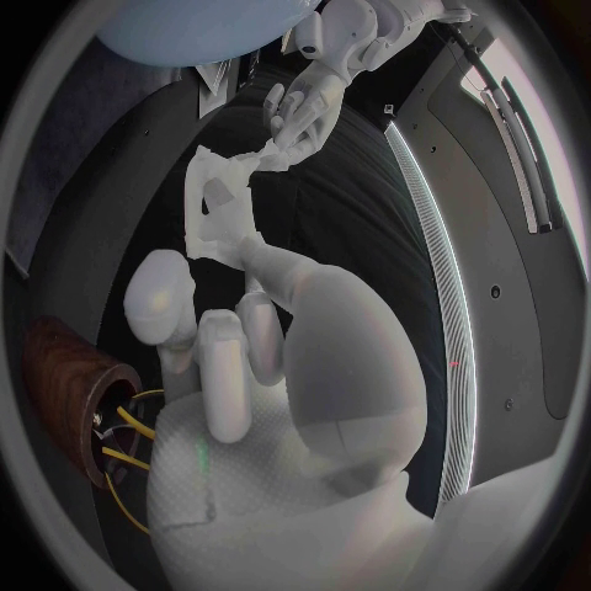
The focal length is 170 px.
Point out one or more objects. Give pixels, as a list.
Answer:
- brown cup (68, 383)
- mask (219, 203)

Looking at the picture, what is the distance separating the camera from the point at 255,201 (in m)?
0.64
